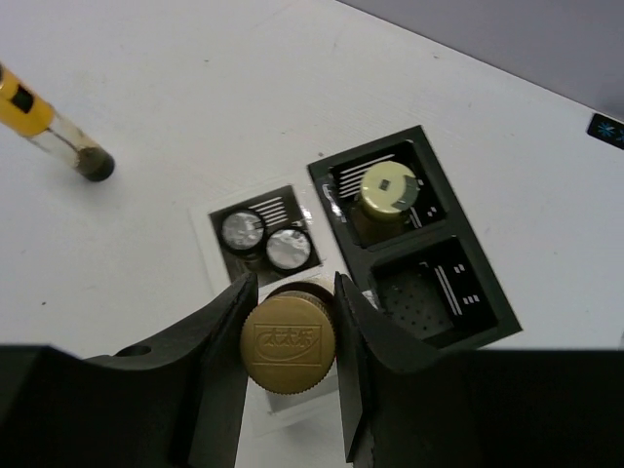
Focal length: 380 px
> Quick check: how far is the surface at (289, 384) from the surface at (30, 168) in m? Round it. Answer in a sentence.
My estimate is 0.53 metres.
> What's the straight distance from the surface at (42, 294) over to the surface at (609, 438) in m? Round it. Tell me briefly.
About 0.53 metres.
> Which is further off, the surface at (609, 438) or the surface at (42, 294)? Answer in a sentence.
The surface at (42, 294) is more distant.
